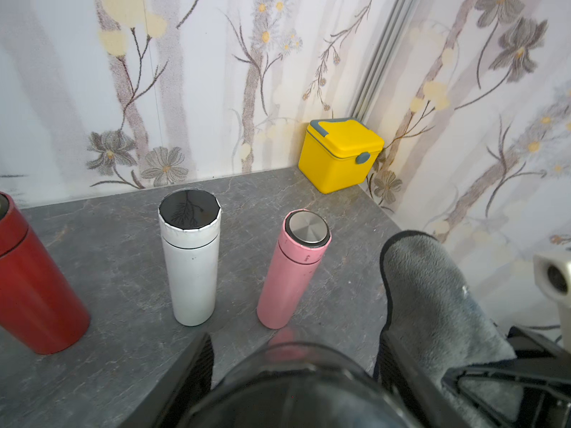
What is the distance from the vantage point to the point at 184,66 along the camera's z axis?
490mm

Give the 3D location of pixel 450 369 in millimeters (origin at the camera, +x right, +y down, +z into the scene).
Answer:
(120, 106, 167)

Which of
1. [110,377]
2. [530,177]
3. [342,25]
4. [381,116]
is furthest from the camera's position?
[381,116]

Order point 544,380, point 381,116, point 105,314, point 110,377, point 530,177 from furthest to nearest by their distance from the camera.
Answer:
point 381,116, point 530,177, point 105,314, point 110,377, point 544,380

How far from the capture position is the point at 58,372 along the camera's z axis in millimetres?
326

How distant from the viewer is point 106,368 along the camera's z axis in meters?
0.339

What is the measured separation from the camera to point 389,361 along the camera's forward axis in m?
0.080

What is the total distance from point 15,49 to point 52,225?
10.36 inches

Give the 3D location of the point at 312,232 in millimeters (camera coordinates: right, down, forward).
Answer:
(34, 21, 291)

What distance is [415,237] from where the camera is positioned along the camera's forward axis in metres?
0.220

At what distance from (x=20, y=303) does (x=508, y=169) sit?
843mm

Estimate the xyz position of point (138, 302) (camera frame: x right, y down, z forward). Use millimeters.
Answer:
(-237, 134, 405)

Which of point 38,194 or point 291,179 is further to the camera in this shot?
point 291,179

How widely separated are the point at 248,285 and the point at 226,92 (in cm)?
41.2

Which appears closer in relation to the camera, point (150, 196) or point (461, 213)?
point (150, 196)

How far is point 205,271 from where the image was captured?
309 mm

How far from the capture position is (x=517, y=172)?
50.7 cm

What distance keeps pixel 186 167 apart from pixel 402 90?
0.643 m

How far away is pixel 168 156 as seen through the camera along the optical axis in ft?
1.924

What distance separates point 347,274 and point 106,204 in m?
0.537

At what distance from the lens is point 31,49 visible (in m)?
0.378

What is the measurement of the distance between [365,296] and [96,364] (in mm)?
464

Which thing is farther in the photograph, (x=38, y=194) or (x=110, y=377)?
(x=38, y=194)
